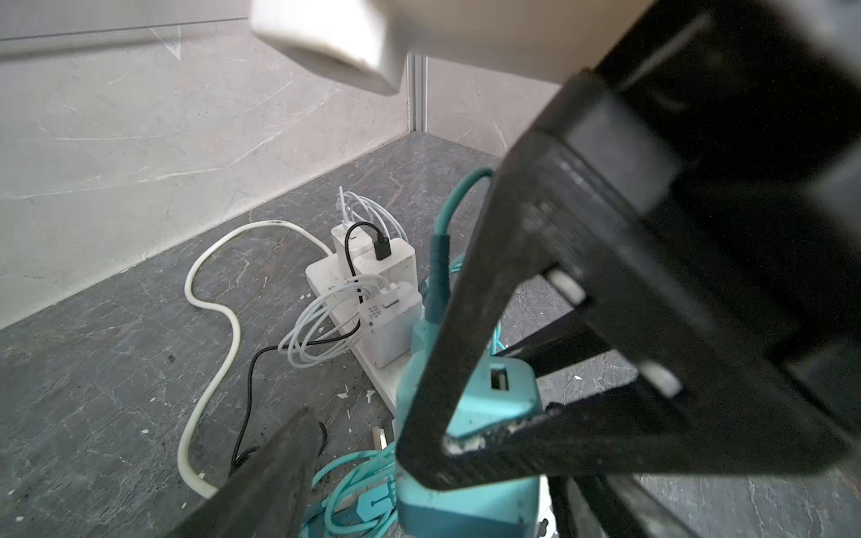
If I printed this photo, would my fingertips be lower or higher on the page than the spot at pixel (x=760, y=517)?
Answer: higher
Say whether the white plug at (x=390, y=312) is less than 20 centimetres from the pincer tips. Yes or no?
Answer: yes
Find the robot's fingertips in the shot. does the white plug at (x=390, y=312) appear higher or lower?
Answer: higher
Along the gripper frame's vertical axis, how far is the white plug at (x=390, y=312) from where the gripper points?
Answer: down: 6.1 centimetres
